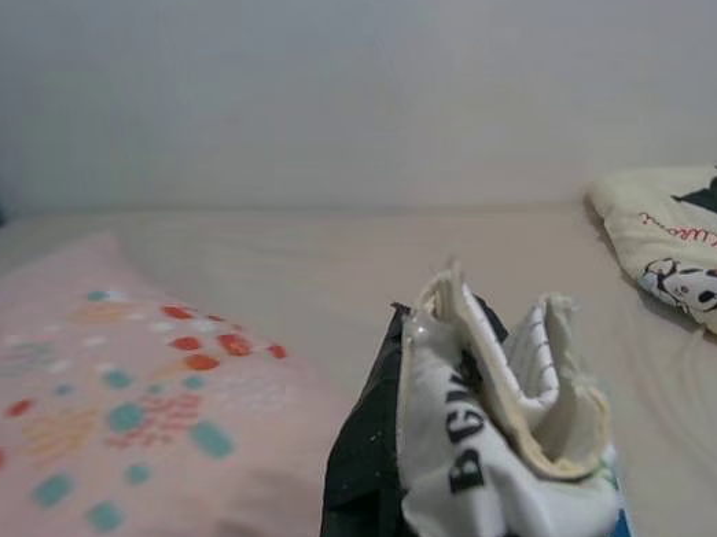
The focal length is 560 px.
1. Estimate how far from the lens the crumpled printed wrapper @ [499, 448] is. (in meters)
roughly 0.065 meters
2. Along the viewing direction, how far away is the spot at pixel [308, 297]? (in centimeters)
roughly 88.8 centimeters
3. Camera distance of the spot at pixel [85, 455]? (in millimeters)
roughly 440 millimeters
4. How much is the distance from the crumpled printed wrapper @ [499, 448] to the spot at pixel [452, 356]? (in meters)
roughly 0.013 meters
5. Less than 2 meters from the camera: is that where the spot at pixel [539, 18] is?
yes
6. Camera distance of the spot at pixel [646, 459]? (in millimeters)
roughly 595 millimeters
